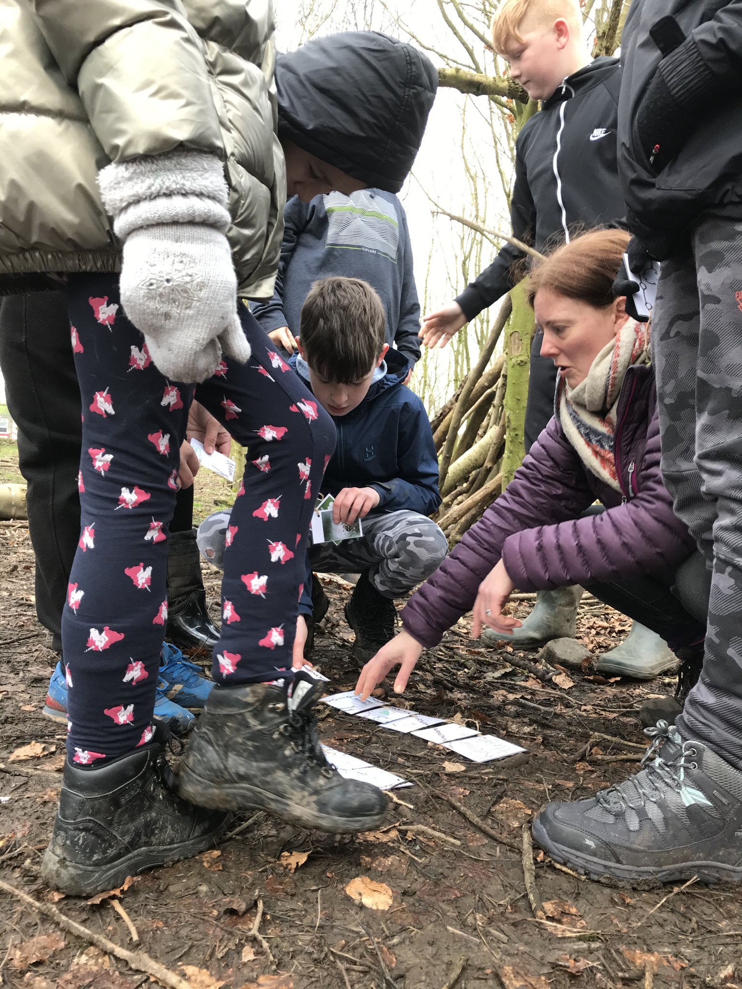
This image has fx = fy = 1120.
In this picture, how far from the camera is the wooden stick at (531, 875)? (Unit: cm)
121
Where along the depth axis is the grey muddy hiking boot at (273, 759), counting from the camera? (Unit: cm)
119
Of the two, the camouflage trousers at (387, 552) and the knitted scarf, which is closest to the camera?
knitted scarf
